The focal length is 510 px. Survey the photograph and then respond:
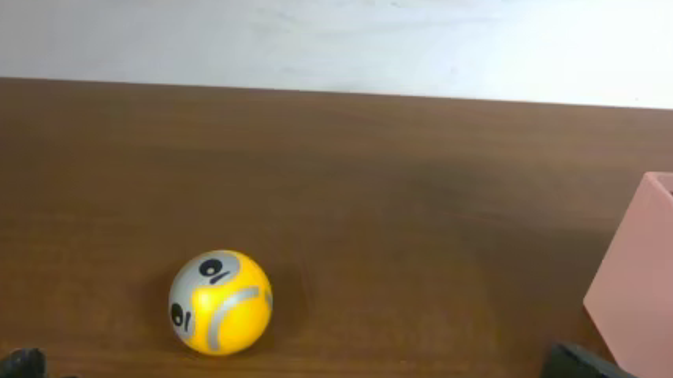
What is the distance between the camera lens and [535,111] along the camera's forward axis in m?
0.613

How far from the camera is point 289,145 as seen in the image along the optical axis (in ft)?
1.666

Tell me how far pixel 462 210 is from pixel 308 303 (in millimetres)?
169

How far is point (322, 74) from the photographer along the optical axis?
61.3 centimetres

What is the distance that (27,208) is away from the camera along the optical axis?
1.293 ft

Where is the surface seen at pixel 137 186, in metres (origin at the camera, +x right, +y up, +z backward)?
(-0.171, 0.002, -0.430)

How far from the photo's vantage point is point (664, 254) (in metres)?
0.275

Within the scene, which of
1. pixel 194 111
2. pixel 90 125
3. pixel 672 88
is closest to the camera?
pixel 90 125

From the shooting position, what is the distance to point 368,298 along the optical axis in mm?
341

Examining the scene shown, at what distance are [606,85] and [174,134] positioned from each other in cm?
49.9

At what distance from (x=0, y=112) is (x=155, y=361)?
40.0 centimetres

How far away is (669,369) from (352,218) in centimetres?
22.4

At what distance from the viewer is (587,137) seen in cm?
56.1

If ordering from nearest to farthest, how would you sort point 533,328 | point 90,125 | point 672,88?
1. point 533,328
2. point 90,125
3. point 672,88

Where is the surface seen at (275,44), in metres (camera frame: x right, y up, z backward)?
(-0.073, 0.168, -0.594)

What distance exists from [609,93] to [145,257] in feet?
1.826

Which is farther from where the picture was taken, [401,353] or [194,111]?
[194,111]

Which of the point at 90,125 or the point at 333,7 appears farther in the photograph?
the point at 333,7

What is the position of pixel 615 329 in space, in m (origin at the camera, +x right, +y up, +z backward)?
(0.166, -0.084, -0.316)

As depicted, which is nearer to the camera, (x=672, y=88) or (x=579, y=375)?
(x=579, y=375)

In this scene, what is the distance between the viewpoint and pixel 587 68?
611 millimetres

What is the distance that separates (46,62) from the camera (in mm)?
602

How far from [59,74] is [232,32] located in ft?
0.748
